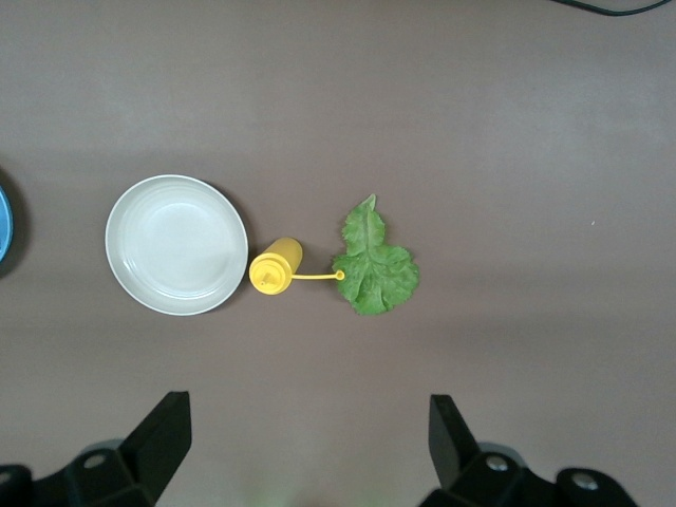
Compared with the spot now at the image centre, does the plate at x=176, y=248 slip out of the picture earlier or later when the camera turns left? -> later
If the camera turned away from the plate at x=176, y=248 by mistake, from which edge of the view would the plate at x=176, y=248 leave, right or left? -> left
